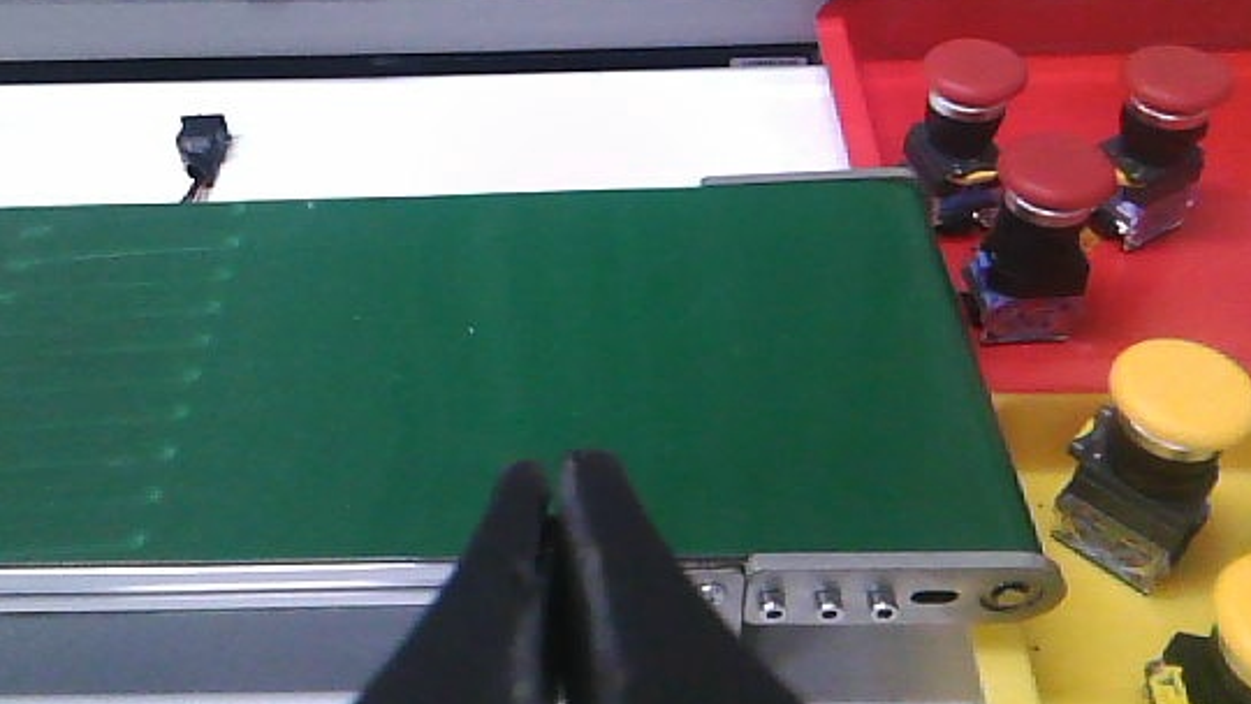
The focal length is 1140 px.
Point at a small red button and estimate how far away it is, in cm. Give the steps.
Location: (974, 72)
Endpoints: (925, 72), (1025, 72)
Apparent size = 1025 - 925 = 100 px
Real size ≈ 3.6 cm
Depth = focal length × real size / apparent size = 1140 × 3.6 / 100 = 41.0 cm
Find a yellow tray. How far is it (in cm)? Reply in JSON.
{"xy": [1059, 675], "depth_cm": 34.0}
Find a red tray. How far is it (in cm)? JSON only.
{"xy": [1215, 286], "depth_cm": 44.7}
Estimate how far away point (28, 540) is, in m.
0.32
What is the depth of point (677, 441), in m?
0.33
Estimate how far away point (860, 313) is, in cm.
35.8
